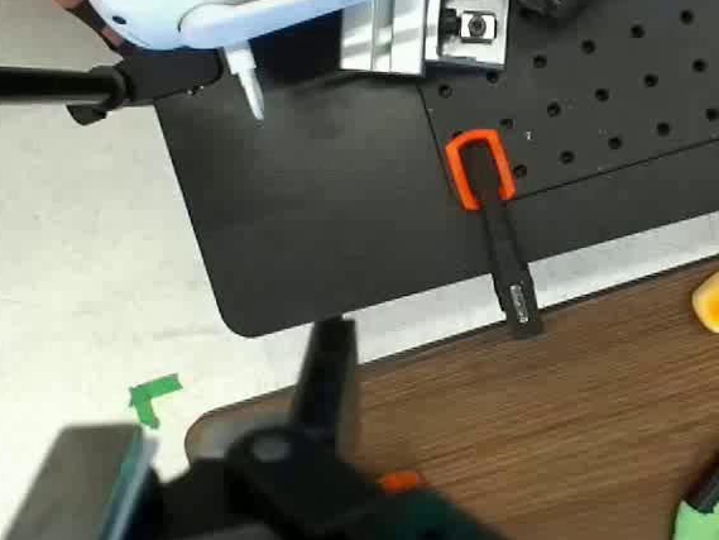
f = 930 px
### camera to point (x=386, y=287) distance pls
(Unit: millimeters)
approx. 529 millimetres

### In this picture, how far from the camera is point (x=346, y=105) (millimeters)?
approx. 514 millimetres

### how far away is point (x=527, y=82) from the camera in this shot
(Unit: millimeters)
approx. 493 millimetres

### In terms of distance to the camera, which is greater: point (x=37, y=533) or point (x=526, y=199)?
point (x=526, y=199)

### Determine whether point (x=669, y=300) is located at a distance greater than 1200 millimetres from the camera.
no

